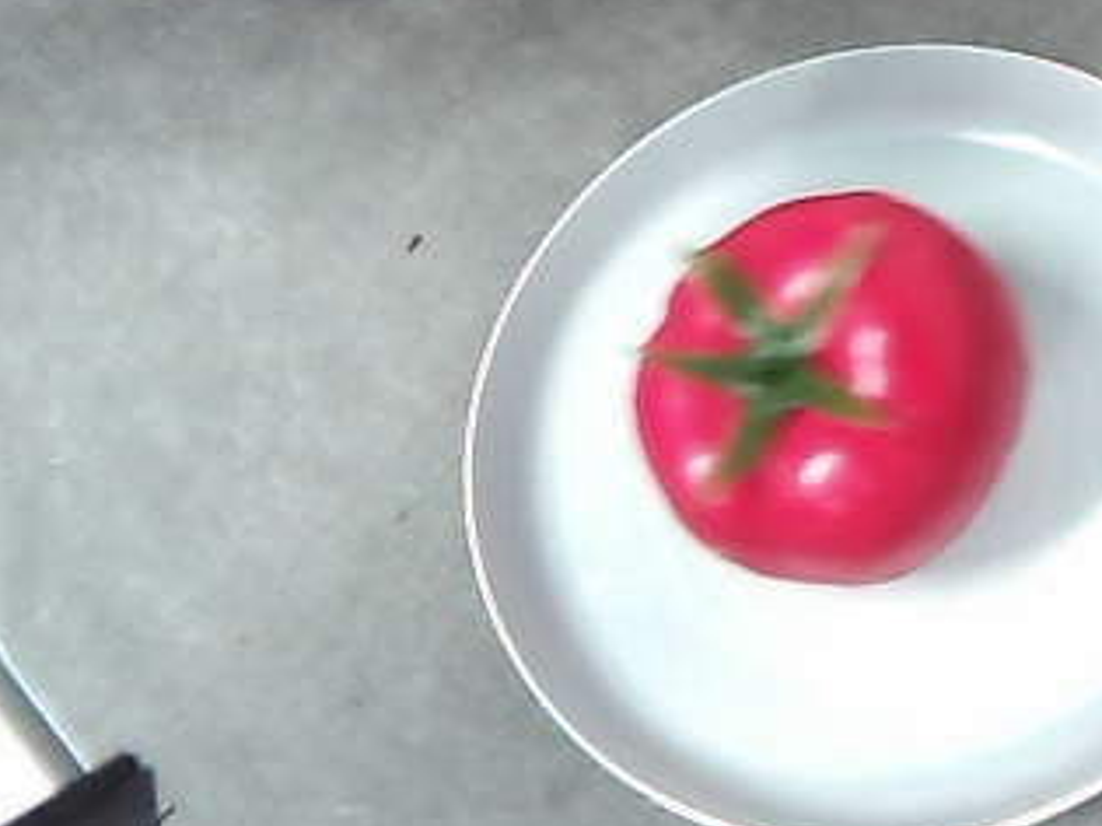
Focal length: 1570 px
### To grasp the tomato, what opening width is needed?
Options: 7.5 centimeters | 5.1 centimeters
7.5 centimeters

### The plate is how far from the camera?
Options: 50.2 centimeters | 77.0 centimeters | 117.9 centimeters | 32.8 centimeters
32.8 centimeters

